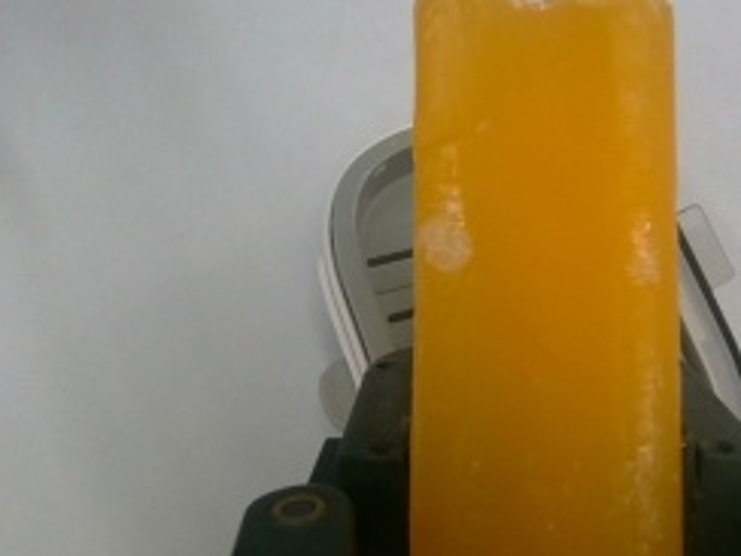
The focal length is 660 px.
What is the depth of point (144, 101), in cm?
23.2
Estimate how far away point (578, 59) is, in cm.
6.9
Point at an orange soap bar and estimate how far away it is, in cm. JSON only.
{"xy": [545, 490], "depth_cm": 6.9}
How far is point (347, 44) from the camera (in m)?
0.236
